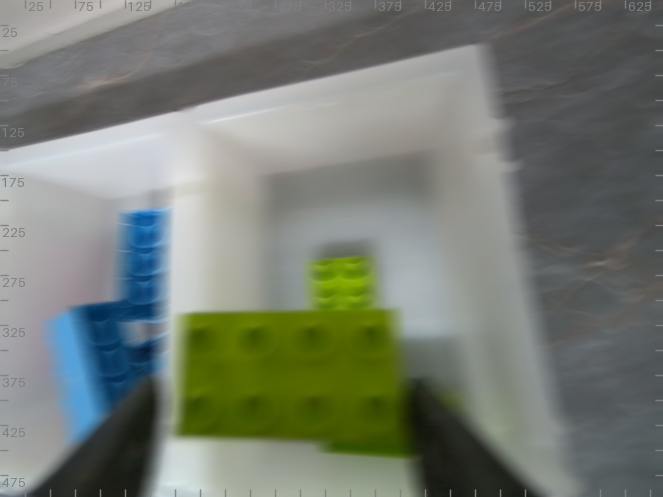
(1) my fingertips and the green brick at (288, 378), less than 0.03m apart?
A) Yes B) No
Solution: A) Yes
